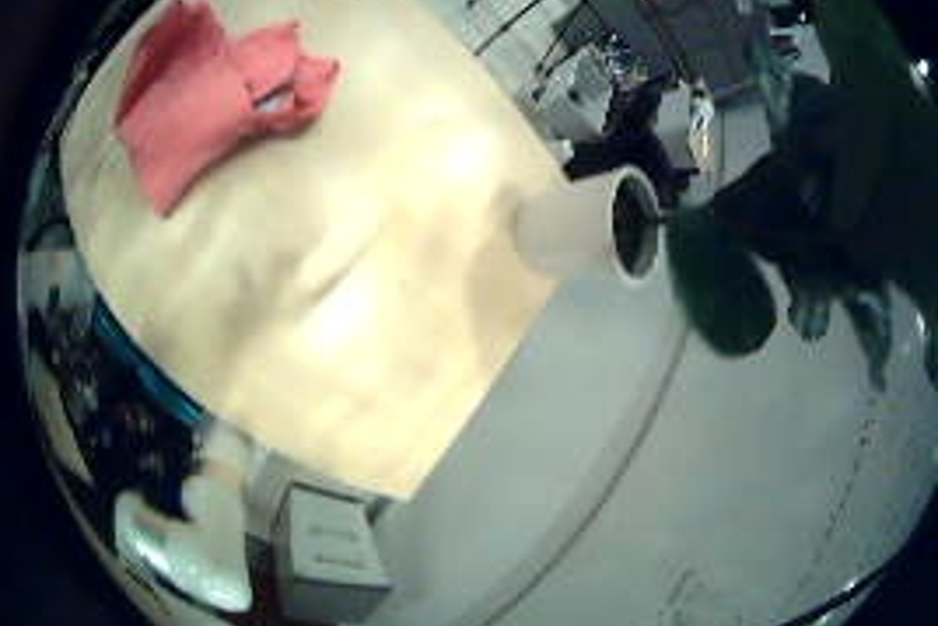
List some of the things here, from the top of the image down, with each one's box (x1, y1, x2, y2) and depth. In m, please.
- small white box: [536, 49, 612, 140]; 1.345 m
- white cup: [511, 164, 658, 283]; 0.337 m

